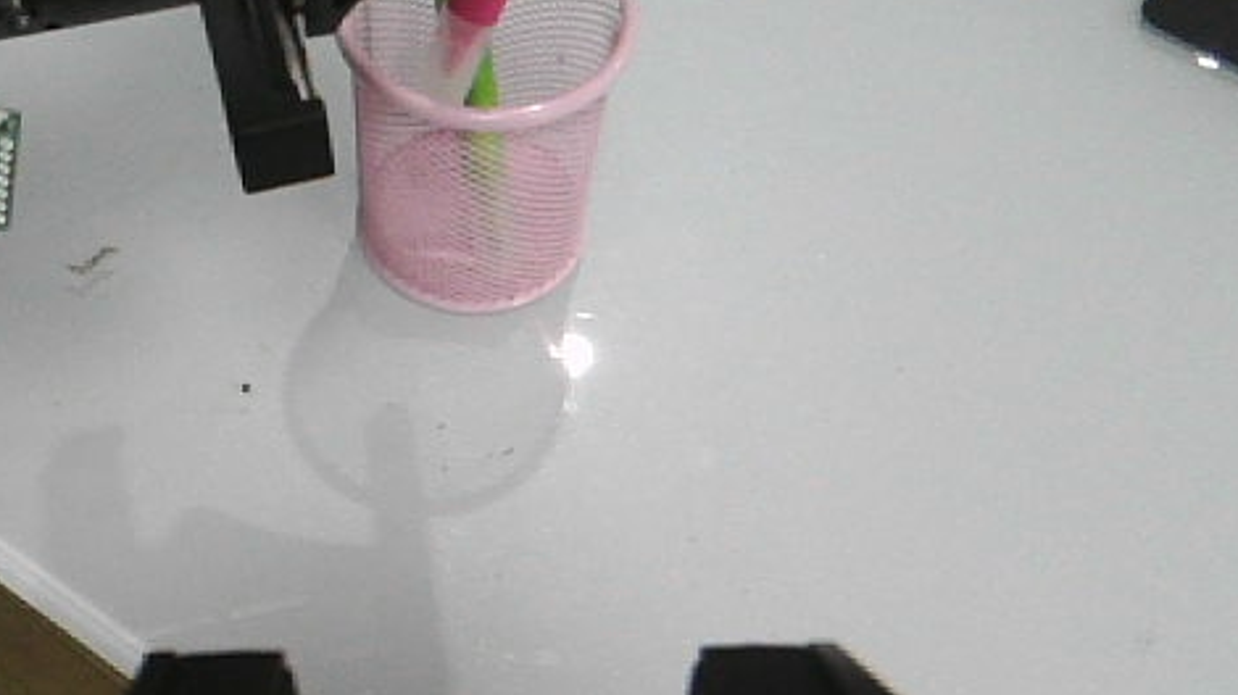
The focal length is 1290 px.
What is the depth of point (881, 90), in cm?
50.3
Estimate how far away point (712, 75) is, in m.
0.504
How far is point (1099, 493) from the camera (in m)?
0.417
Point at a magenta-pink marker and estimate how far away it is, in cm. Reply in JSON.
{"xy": [457, 25], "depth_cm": 36.0}
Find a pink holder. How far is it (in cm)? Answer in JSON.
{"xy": [475, 196], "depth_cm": 38.9}
